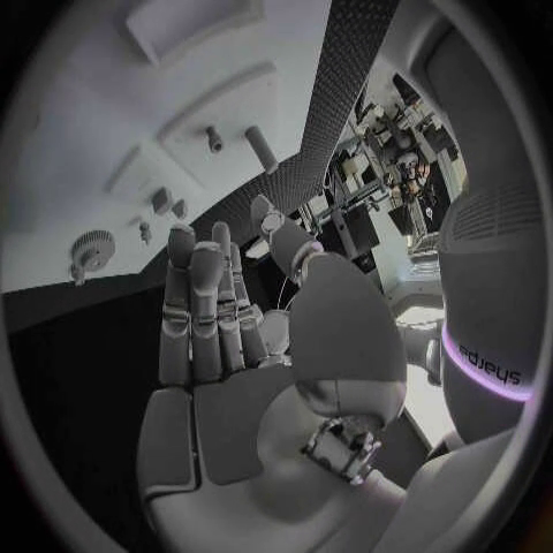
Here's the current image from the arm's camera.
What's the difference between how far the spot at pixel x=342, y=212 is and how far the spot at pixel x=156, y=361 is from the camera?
Depth difference is 835 millimeters.
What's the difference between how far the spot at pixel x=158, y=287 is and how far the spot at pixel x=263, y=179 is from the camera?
Depth difference is 166 millimeters.
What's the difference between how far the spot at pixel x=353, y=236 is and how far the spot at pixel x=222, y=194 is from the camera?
Depth difference is 901 millimeters.
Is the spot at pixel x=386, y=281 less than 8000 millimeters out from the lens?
Yes
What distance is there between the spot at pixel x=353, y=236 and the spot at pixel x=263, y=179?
The distance is about 1102 millimeters.
